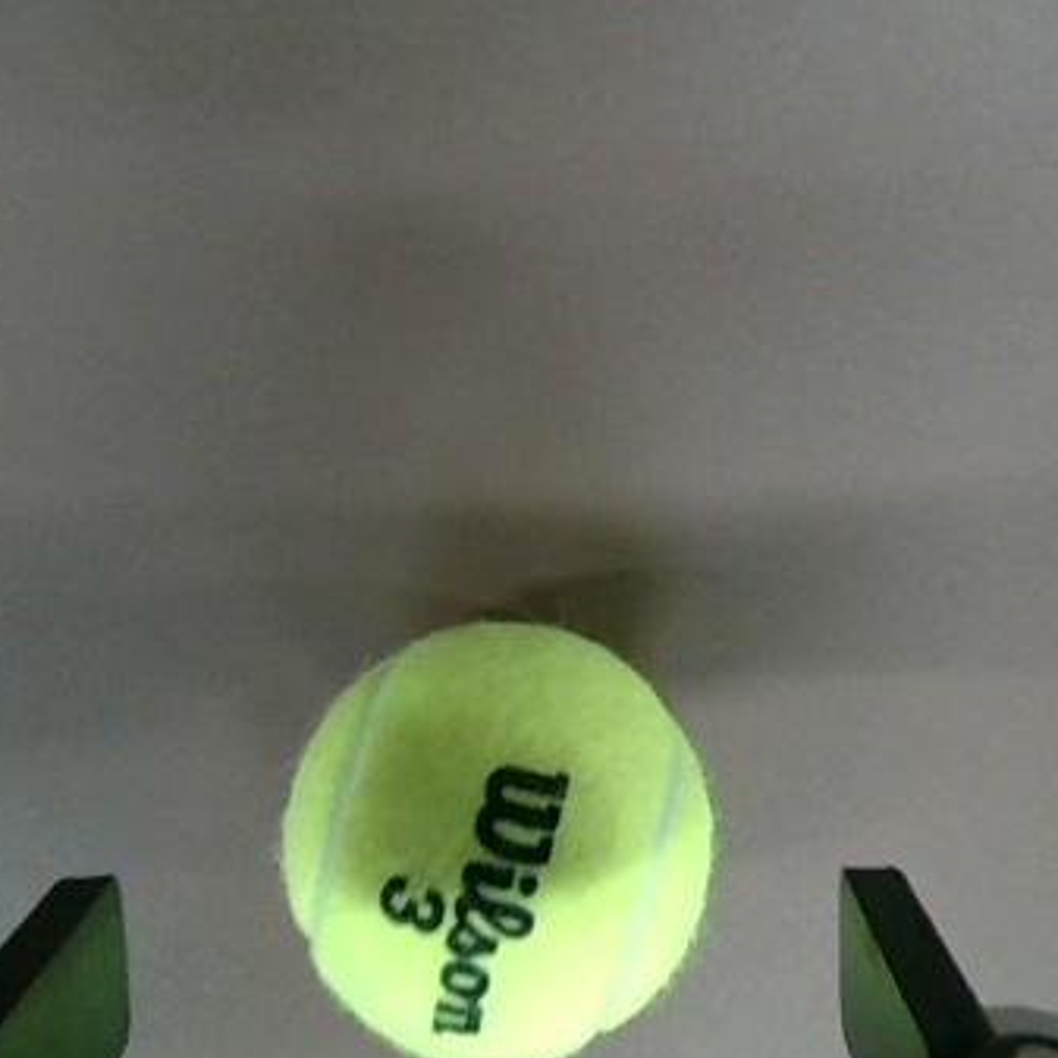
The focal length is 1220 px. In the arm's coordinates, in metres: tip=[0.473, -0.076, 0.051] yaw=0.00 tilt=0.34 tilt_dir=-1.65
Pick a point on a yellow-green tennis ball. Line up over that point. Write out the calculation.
Yellow-green tennis ball: at (497, 820)
Where the gripper would land: (484, 884)
Error right in the image: about 0.002 m
Error up in the image: about 0.007 m
Image right, in the arm's axes = (cos(yaw), sin(yaw)) = (cos(0.00), sin(0.00)) = (1.000, 0.000)
Image up, in the arm's axes = (-sin(yaw), cos(yaw)) = (0.000, 1.000)
Move = error right * image right + error up * image up = 0.002 * (1.000, 0.000) + 0.007 * (0.000, 1.000) = (0.002, 0.007) m
New position = tip + move = (0.473, -0.076) + (0.002, 0.007) = (0.475, -0.069) m
Length of the move = sqrt(0.002^2 + 0.007^2) = 0.007 m
Lined up already (within 0.02 m)? 0.007 < 0.02, so yes
